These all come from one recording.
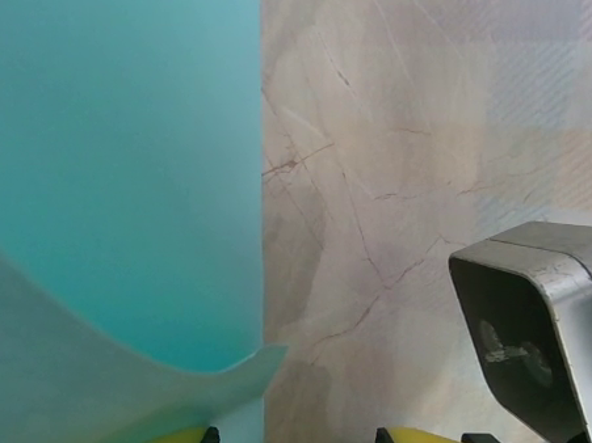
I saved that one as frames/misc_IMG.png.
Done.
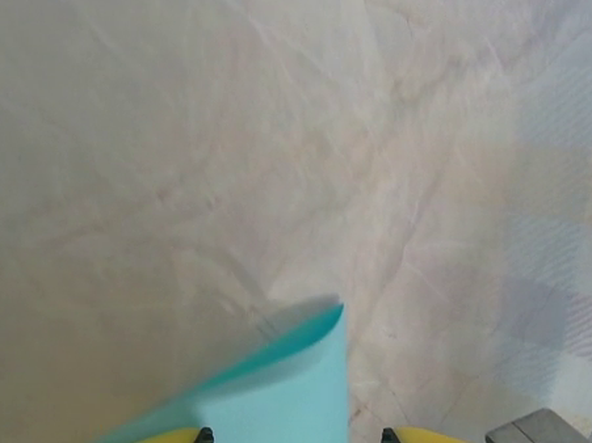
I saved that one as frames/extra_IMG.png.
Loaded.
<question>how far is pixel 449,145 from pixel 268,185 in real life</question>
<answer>approx. 7.4 centimetres</answer>
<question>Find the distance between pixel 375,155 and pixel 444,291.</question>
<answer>approx. 6.5 centimetres</answer>
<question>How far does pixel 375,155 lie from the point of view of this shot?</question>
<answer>approx. 12.1 centimetres</answer>
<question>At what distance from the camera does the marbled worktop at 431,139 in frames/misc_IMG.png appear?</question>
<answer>approx. 15.0 centimetres</answer>
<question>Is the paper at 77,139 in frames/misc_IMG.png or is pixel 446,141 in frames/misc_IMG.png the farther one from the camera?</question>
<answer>pixel 446,141 in frames/misc_IMG.png</answer>
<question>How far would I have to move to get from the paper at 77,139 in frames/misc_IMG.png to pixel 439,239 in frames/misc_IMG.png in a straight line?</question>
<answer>approx. 12.7 centimetres</answer>
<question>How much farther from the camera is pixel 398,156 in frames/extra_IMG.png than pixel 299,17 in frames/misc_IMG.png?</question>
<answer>3.2 centimetres</answer>
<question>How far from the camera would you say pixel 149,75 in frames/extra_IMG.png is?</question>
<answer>approx. 7.4 centimetres</answer>
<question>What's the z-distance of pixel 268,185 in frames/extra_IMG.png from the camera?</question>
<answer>approx. 9.6 centimetres</answer>
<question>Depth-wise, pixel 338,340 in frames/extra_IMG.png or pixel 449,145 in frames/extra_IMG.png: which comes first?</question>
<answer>pixel 338,340 in frames/extra_IMG.png</answer>
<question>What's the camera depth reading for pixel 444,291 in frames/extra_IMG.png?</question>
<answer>approx. 16.5 centimetres</answer>
